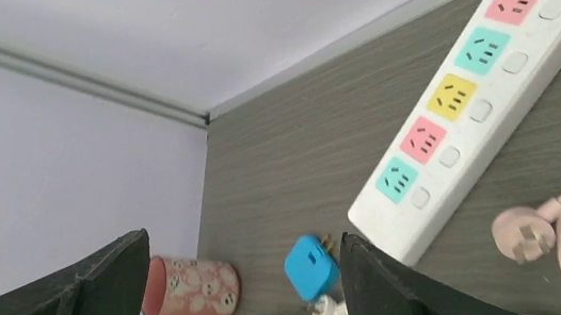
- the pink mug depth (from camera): 53.7 centimetres.
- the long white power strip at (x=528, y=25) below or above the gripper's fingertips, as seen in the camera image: Above.
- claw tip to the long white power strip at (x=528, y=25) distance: 30.2 centimetres.
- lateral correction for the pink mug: Left.
